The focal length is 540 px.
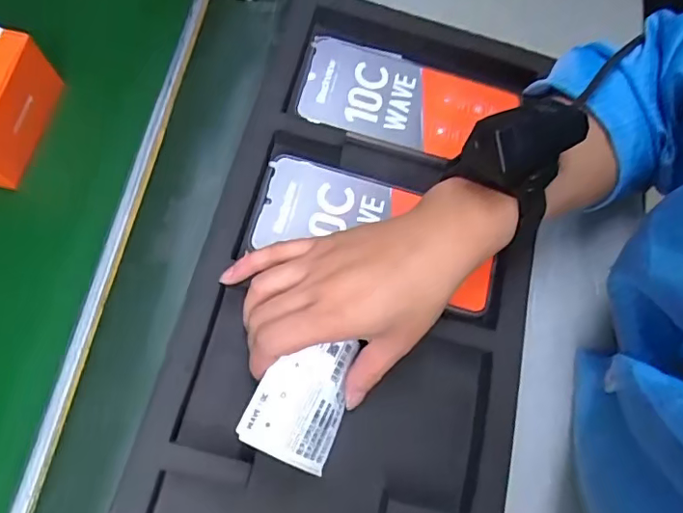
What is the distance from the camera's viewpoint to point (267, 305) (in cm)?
32.5

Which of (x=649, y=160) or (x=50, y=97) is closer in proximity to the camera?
(x=649, y=160)

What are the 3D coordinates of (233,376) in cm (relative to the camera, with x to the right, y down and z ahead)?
(-7.2, 8.1, 36.7)

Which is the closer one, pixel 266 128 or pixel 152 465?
pixel 152 465

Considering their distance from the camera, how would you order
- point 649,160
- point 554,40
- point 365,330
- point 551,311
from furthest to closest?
point 554,40 → point 551,311 → point 649,160 → point 365,330

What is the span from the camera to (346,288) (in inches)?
12.19

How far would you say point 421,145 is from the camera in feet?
1.343

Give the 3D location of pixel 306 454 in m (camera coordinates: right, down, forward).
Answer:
(-0.021, 0.118, 0.325)

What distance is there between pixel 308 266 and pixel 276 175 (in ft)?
0.295

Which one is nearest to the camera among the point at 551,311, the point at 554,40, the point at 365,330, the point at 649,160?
the point at 365,330

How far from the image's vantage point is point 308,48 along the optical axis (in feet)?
1.376

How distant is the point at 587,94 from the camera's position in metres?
0.332

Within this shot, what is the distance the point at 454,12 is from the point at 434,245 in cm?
28.3

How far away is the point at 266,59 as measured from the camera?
456mm

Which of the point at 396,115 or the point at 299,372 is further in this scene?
the point at 396,115

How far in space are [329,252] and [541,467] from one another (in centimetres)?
20.7

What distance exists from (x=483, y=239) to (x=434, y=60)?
0.192m

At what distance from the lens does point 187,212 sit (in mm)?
410

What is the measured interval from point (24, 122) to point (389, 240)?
29.1 cm

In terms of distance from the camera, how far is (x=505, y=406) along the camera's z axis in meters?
0.348

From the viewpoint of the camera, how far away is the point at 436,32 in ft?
1.429

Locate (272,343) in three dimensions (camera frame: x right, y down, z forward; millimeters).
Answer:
(-39, 50, 309)

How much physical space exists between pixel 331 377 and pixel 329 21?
0.928ft
